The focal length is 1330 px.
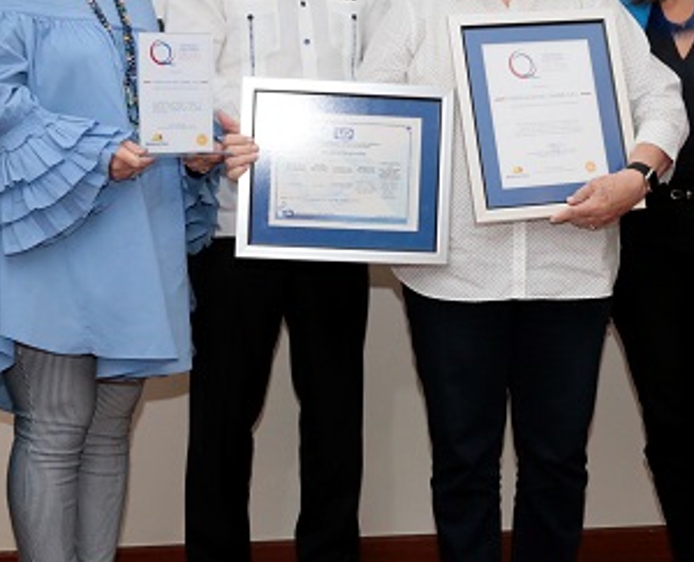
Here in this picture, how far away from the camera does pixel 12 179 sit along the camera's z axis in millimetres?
2436

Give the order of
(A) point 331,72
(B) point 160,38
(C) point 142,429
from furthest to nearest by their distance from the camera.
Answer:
(C) point 142,429, (A) point 331,72, (B) point 160,38

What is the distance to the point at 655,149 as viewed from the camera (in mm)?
2594

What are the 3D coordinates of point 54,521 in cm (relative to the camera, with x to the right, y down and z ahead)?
(-57, 47, 268)

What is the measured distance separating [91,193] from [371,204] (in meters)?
0.54

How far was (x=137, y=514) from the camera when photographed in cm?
364

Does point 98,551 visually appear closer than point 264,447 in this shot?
Yes

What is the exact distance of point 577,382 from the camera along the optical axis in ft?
8.94

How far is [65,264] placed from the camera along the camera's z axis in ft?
8.36

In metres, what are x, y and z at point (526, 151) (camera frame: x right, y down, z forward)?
(0.35, -0.25, 2.58)

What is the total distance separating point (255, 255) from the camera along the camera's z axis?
2.63 m

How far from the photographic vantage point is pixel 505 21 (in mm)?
2609

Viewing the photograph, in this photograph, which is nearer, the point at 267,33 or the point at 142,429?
the point at 267,33

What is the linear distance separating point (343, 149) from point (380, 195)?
0.12m

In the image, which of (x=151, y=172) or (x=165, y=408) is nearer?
(x=151, y=172)

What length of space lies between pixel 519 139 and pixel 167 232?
2.36 ft

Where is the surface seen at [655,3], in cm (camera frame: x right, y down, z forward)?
(68, -61, 289)

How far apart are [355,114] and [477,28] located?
30 centimetres

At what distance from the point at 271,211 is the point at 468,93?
0.45m

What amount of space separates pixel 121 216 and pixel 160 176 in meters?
0.13

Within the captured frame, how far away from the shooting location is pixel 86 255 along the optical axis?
8.37ft

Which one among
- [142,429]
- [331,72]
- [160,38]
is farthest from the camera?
[142,429]

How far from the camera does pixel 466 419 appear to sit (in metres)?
2.72
